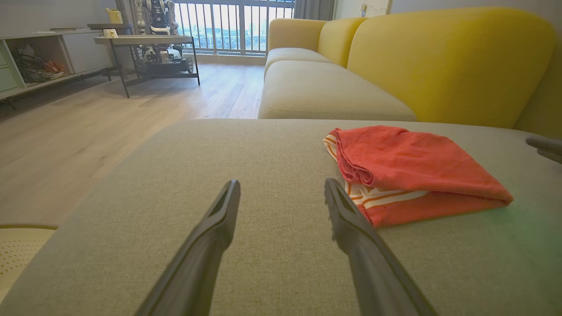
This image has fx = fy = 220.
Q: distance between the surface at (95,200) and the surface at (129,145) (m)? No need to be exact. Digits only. 1.02
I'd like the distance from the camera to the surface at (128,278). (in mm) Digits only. 193
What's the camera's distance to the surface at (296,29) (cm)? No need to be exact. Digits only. 255
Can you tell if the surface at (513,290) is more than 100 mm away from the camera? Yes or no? yes
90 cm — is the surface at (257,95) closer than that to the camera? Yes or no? no
